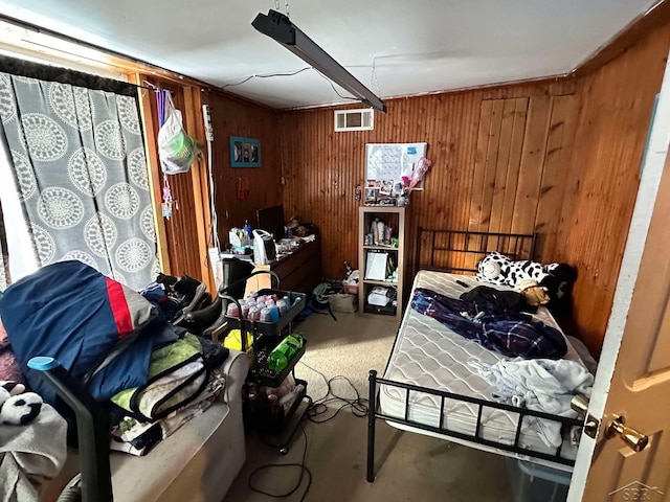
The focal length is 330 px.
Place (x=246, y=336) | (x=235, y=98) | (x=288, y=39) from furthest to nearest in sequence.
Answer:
(x=235, y=98) > (x=246, y=336) > (x=288, y=39)

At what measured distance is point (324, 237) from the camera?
416cm

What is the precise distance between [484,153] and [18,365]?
362cm

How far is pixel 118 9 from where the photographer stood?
1479mm

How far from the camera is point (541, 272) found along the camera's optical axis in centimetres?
258

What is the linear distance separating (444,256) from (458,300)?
3.62 feet

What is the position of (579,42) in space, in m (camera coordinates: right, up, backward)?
(1.47, 1.26, -1.96)

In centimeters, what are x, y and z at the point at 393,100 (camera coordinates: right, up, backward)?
(61, 159, -345)

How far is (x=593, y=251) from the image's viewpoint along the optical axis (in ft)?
7.30

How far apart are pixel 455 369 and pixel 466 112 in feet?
8.35

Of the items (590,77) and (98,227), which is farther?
(590,77)

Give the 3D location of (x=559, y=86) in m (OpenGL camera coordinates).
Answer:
(1.95, 1.43, -2.83)

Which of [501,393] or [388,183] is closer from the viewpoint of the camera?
[501,393]

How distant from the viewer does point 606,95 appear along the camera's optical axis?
2.25 m

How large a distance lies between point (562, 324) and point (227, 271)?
264cm

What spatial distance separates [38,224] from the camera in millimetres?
1817

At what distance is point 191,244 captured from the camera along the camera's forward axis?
9.59ft

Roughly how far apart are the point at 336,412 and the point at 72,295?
5.38 feet

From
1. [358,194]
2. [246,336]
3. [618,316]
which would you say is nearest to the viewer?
[618,316]

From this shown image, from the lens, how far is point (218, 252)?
3.01m

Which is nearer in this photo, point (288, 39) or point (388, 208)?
point (288, 39)

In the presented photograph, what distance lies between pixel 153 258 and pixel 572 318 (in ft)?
10.7

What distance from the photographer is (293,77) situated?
2639 mm
